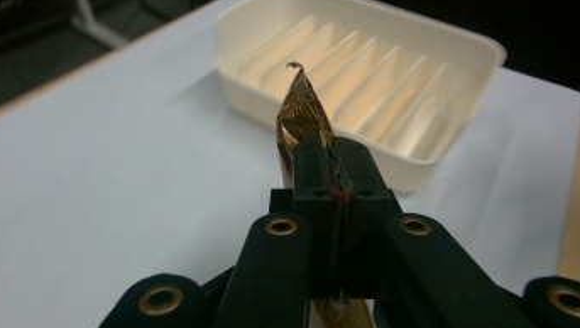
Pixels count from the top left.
The camera sees the foil at x=301, y=115 at a depth of 0.13 meters.
From the viewpoint of this photo, the point at x=122, y=153 is 0.34 meters away.
When the point at x=22, y=71 and the point at x=379, y=66 are compared by distance to the camera, the closer is the point at x=379, y=66.
Measured from the camera, the point at x=435, y=208 is 0.31 meters away.
